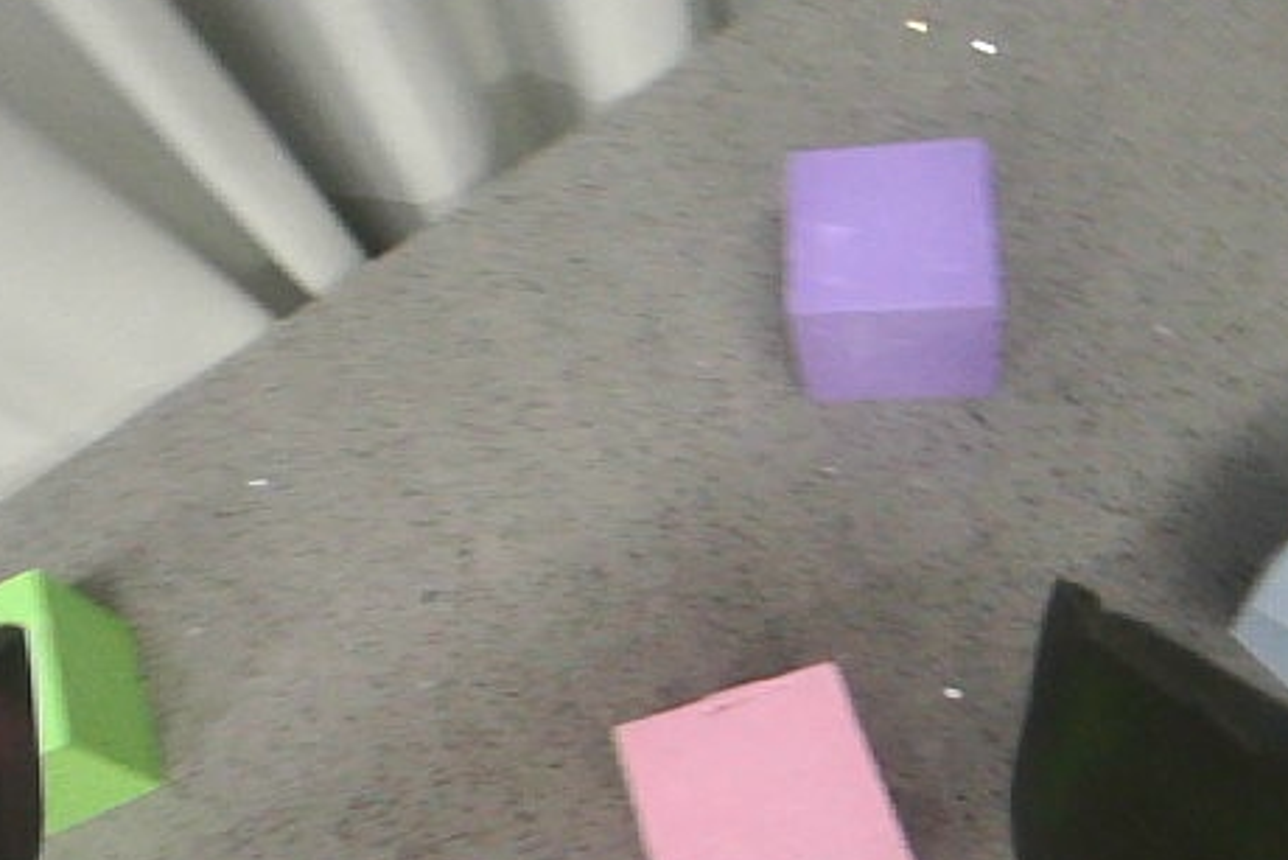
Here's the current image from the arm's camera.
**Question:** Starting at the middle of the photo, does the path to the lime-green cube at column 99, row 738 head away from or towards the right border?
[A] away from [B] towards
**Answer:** A

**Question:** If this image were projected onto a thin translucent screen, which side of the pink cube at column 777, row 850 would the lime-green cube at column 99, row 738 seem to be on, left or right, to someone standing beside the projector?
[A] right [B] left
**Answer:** B

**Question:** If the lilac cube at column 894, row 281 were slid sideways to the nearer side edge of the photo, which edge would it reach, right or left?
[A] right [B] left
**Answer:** A

